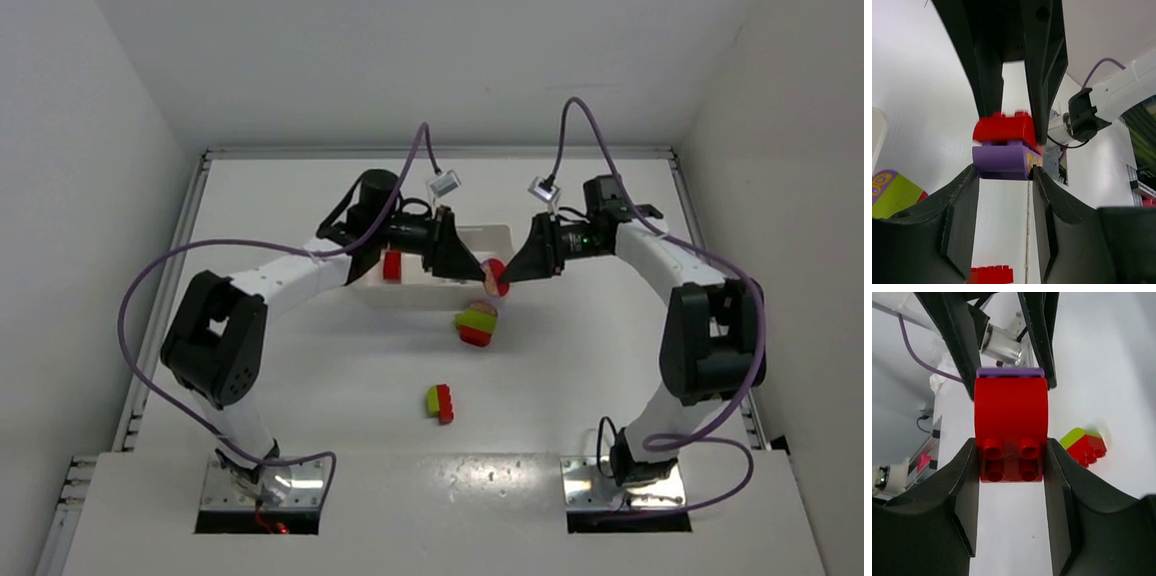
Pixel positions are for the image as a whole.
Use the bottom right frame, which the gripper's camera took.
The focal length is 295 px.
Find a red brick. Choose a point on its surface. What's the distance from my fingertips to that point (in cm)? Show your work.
Where the fingertips would meet: at (1012, 446), depth ≈ 14.9 cm
Red brick: at (1011, 415), depth ≈ 12.3 cm
Forward = object depth - fingertip depth = 12.3 - 14.9 = -2.6 cm
Right of the fingertips ≈ 0.0 cm
Down from the fingertips ≈ -1.7 cm
Straight-line distance = √(forward² + right² + down²) = √((-2.6)² + 0.0² + (-1.7)²) = 3.1 cm
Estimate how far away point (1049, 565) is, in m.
0.397
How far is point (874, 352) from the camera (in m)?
1.161
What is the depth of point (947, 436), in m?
0.905
